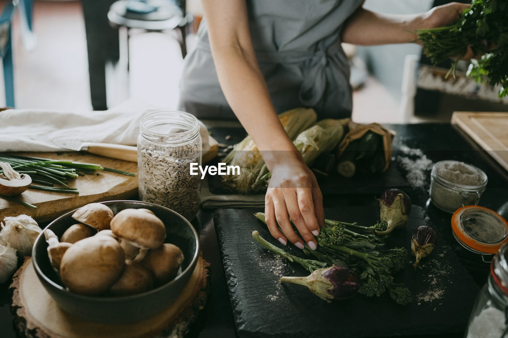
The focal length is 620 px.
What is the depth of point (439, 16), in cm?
131.1
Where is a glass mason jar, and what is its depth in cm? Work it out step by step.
Location: (169, 160)
Edges: (165, 110), (174, 210)
Size in pixels = √((174 - 165)² + (210 - 110)²) = 100 px
Physical size ≈ 15.9 cm
Distance = focal length × physical size / size in pixels = 620 × 15.9 / 100 = 98.6 cm
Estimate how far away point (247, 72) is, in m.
1.13
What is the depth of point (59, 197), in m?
1.00
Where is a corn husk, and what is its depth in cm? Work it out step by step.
Location: (310, 145)
Edges: (253, 184), (343, 122)
Size in pixels = √((343 - 253)² + (184 - 122)²) = 109 px
Physical size ≈ 21.6 cm
Distance = focal length × physical size / size in pixels = 620 × 21.6 / 109 = 122.9 cm
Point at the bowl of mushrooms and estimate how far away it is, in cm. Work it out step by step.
Location: (116, 260)
Edges: (35, 269), (198, 252)
Size in pixels = √((198 - 35)² + (269 - 252)²) = 164 px
Physical size ≈ 21.0 cm
Distance = focal length × physical size / size in pixels = 620 × 21.0 / 164 = 79.4 cm
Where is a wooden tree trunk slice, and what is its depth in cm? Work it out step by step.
Location: (70, 325)
Edges: (13, 310), (203, 306)
Size in pixels = √((203 - 13)² + (310 - 306)²) = 190 px
Physical size ≈ 25.1 cm
Distance = focal length × physical size / size in pixels = 620 × 25.1 / 190 = 81.9 cm
